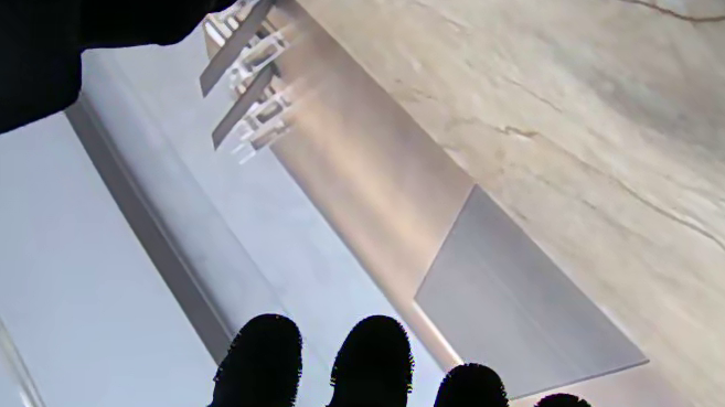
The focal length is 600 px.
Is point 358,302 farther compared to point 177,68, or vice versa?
point 177,68

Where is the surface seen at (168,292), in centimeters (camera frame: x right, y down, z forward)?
(-20.4, 9.4, 62.0)

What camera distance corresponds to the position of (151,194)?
66.6 centimetres

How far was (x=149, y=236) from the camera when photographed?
0.648 meters

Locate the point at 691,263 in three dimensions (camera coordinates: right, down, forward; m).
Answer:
(0.165, 0.030, 0.312)

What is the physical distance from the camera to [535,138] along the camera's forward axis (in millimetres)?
375

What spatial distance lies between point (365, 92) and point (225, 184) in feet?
0.600

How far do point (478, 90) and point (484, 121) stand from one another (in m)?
0.032

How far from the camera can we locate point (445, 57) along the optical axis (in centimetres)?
41.9

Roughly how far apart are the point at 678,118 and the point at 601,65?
39 mm

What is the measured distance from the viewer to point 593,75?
27.6cm

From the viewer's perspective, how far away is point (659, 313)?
39.2cm

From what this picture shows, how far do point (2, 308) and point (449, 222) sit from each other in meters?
0.498

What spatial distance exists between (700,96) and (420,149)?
1.324 ft

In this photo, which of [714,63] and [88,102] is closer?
[714,63]

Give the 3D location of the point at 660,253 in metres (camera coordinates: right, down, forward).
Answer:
(0.161, 0.027, 0.335)

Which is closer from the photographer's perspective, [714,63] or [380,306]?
[714,63]

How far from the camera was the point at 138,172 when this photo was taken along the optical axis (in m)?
0.681

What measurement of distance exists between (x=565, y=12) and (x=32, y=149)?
0.673m

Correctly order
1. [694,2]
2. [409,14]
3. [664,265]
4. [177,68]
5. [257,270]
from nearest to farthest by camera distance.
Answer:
[694,2] → [664,265] → [409,14] → [257,270] → [177,68]

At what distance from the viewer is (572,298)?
0.533 meters

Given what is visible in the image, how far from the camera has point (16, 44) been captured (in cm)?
8.6

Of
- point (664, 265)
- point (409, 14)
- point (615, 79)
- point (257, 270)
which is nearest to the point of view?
point (615, 79)
